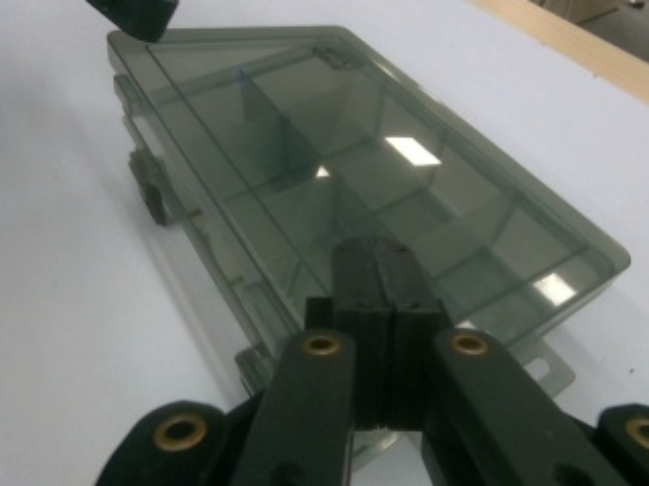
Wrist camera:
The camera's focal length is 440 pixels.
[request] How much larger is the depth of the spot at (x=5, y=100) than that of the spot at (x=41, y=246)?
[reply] 6.6 cm
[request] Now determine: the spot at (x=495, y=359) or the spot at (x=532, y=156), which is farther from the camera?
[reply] The spot at (x=532, y=156)
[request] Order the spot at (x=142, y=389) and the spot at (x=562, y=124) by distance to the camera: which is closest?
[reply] The spot at (x=142, y=389)
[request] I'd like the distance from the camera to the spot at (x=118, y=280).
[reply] 20.3 cm
